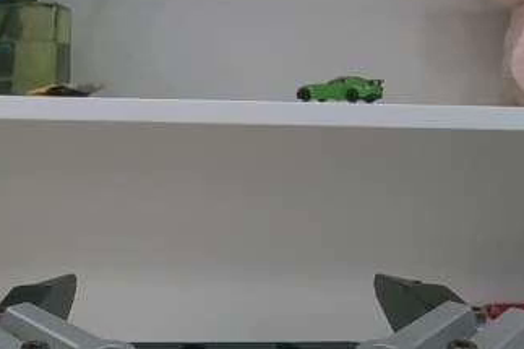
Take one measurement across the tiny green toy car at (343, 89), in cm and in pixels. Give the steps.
Real size ~ 7.9 cm
Edge pixels: (299, 88), (383, 90)
Apparent size = sqrt((383 - 299)**2 + (90 - 88)**2) = 84 px
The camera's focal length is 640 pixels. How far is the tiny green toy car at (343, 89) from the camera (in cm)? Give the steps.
Distance from the camera = focal length * real size / apparent size = 640 * 7.9 / 84 = 60.2 cm
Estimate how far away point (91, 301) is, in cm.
75.8
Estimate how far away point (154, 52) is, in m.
0.738
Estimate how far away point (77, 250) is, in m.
0.754
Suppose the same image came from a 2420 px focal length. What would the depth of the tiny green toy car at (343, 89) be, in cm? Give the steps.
Distance from the camera = focal length * real size / apparent size = 2420 * 7.9 / 84 = 227.6 cm
